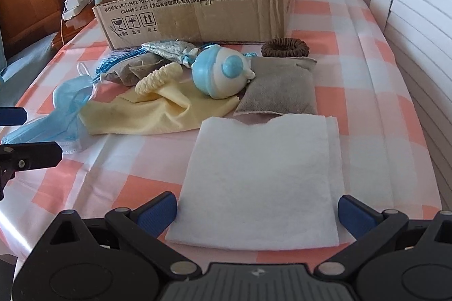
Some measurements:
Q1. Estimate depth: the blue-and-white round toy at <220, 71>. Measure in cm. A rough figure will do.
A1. 20cm

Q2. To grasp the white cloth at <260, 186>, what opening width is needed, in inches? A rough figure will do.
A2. 4in

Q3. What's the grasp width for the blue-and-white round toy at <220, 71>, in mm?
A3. 46mm

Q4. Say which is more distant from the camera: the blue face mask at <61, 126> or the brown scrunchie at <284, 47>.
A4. The brown scrunchie

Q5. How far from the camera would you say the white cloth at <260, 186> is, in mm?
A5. 159mm

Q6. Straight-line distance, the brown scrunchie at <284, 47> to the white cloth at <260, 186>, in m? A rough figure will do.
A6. 0.17m

